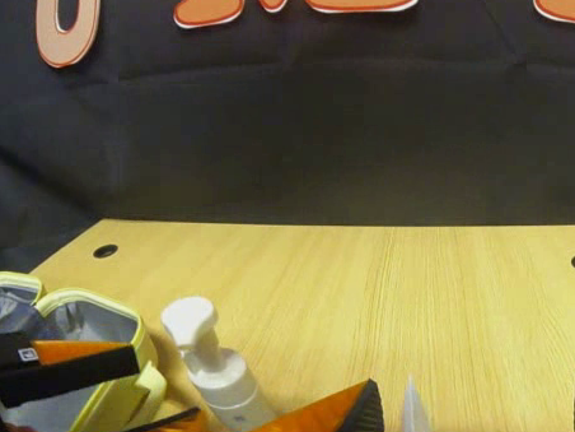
estimated 3D distance, pixel x=420, y=250 to pixel x=331, y=319: 20 centimeters
estimated 3D distance, pixel x=225, y=152 to pixel x=462, y=100: 39 centimeters
estimated 3D distance, pixel x=144, y=381 to pixel x=190, y=190: 43 centimeters
viewer distance to pixel x=462, y=100: 51 centimeters
farther one between pixel x=225, y=152 and pixel x=144, y=381: pixel x=225, y=152
sensor-to-pixel x=190, y=190 distance: 74 centimeters
